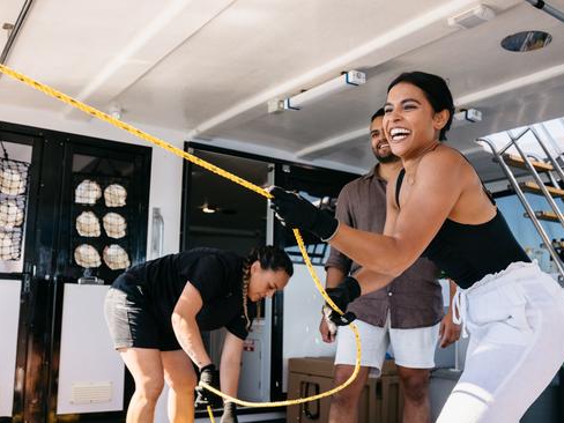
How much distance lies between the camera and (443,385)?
15.1 ft

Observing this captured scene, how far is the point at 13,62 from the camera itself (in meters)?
3.99

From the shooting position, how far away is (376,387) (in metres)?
4.63

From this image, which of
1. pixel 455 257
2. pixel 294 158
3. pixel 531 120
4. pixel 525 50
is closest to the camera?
pixel 455 257

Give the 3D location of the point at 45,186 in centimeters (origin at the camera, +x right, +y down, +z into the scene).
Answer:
(-178, -19, 477)

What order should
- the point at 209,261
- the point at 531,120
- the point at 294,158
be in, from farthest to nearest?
1. the point at 294,158
2. the point at 531,120
3. the point at 209,261

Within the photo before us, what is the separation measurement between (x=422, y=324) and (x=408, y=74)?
1.50 m

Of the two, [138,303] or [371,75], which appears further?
[371,75]

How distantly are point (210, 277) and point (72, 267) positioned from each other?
2256 millimetres

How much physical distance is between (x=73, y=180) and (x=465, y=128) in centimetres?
319

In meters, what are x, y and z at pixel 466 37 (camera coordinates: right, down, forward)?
(1.04, -0.98, 3.51)

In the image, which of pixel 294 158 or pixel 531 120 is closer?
pixel 531 120

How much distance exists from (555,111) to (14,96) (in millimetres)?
3995

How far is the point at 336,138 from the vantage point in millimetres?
5489

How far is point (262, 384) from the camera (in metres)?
5.48

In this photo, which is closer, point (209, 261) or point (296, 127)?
point (209, 261)

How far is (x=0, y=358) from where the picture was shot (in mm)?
4408

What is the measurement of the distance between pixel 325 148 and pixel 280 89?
1.46m

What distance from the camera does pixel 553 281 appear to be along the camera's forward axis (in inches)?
61.9

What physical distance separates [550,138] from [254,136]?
8.10 feet

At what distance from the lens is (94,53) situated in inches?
150

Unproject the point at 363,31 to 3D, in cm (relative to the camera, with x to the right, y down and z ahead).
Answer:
(45, -100, 346)

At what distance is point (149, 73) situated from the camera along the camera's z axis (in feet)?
13.5
